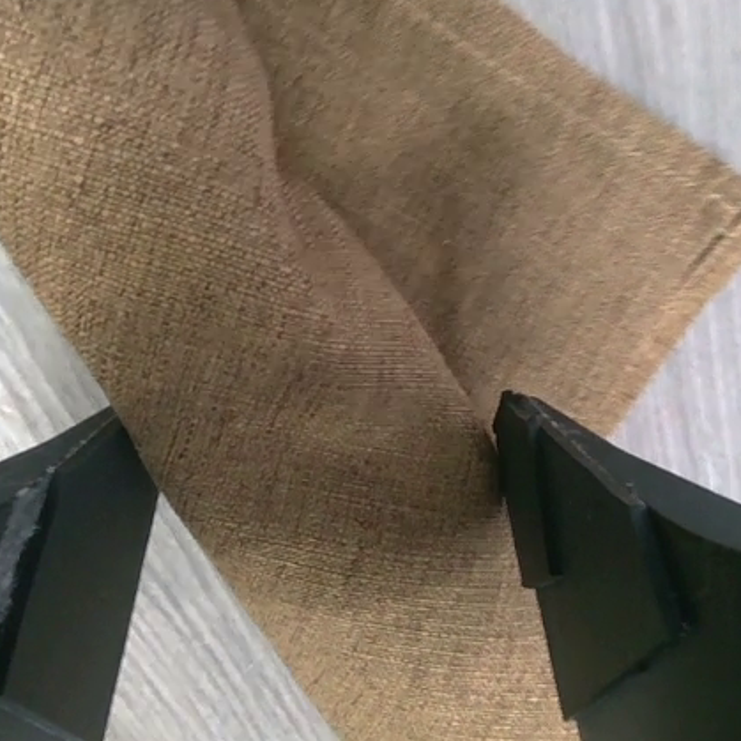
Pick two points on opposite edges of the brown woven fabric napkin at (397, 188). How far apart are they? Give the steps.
Actual span ≈ 11.5 cm
Edges: (102, 382), (580, 69)
Span in pixels = sqrt((580 - 102)^2 + (382 - 69)^2) = 571 px
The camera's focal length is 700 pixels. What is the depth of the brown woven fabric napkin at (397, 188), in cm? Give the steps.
Depth = focal length * actual span / span in pixels = 700 * 11.5 / 571 = 14.1 cm
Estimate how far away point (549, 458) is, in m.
0.120
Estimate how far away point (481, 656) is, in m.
0.139
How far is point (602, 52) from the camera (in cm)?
14.6
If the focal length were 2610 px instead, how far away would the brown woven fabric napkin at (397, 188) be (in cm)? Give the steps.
Depth = focal length * actual span / span in pixels = 2610 * 11.5 / 571 = 52.6 cm
